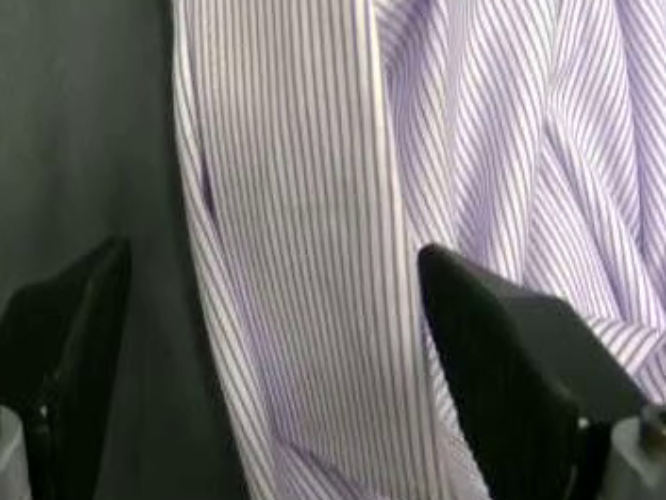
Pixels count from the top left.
1. Say how far the shirt at pixel [376, 210] is from the spot at [129, 380].
3 inches
2. Could you figure out which of the spot at [129, 380] and the spot at [104, 316] is farther away?
The spot at [129, 380]
3. Please determine how far apart the spot at [159, 380] and the spot at [366, 150] are.
3 inches
4. distance from camera to the shirt at pixel [376, 210]?
5 inches
5. How far from the spot at [23, 6] is the spot at [400, 21]?
4 inches
6. what's the gap in depth from the spot at [159, 380] to the spot at [400, 21]
1 inch
